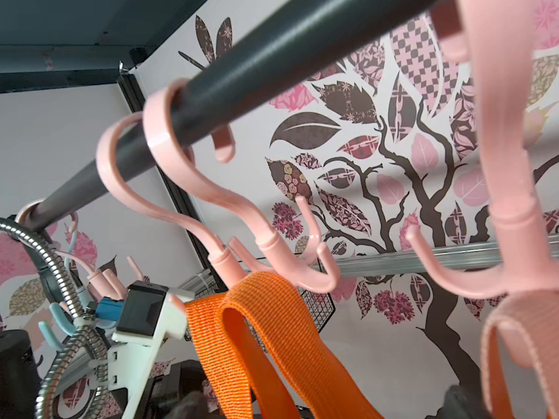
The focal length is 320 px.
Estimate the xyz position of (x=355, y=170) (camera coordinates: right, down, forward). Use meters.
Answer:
(0.143, -0.066, 0.573)

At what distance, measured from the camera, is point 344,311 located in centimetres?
71.9

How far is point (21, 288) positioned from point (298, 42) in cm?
76.4

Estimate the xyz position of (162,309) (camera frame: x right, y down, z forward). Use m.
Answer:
(-0.093, 0.077, 0.273)

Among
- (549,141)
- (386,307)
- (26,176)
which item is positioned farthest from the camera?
(26,176)

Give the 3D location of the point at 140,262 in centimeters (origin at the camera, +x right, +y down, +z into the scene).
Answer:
(-31.9, 11.9, 80.4)

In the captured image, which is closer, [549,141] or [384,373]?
[549,141]

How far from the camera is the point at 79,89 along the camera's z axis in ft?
2.602

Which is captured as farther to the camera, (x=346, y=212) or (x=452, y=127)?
(x=346, y=212)

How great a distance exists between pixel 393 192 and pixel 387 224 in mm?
64

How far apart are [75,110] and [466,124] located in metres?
0.790

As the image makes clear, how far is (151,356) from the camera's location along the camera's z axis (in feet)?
0.866

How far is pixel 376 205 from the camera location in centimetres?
57.4

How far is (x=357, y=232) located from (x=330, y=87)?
25.5 centimetres

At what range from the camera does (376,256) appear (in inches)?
23.82

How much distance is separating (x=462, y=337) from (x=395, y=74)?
47.0 centimetres

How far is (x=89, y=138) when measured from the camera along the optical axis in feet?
2.591

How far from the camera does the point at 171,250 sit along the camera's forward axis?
0.860m

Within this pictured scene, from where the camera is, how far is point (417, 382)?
2.153 feet

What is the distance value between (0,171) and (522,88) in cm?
82.9

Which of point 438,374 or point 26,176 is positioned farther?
point 26,176

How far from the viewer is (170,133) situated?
0.117m

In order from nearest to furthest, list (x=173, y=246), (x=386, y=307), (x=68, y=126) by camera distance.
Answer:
1. (x=386, y=307)
2. (x=68, y=126)
3. (x=173, y=246)
